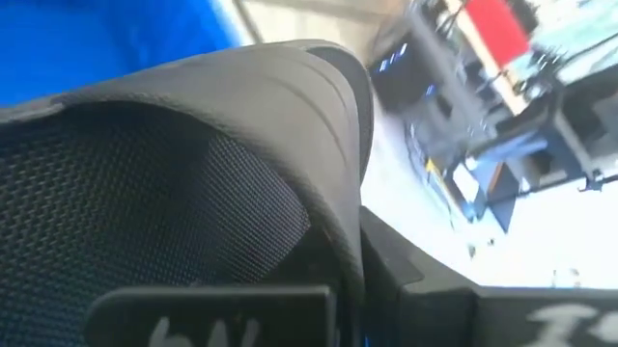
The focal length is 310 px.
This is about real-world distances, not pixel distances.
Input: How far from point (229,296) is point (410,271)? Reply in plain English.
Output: The vector from point (410,271) to point (229,296) has a length of 4.1 centimeters.
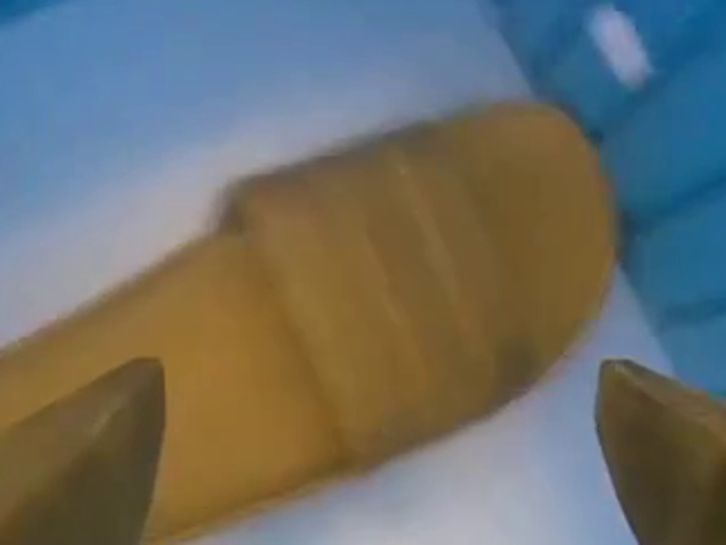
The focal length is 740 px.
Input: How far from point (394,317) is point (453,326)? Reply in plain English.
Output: The vector from point (453,326) to point (394,317) has a length of 1.8 centimeters.
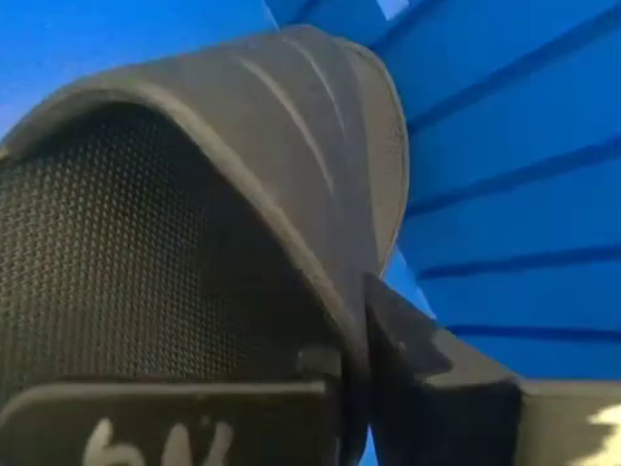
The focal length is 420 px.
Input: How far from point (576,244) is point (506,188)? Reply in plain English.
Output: The vector from point (506,188) to point (576,244) has a length of 2.9 centimeters.
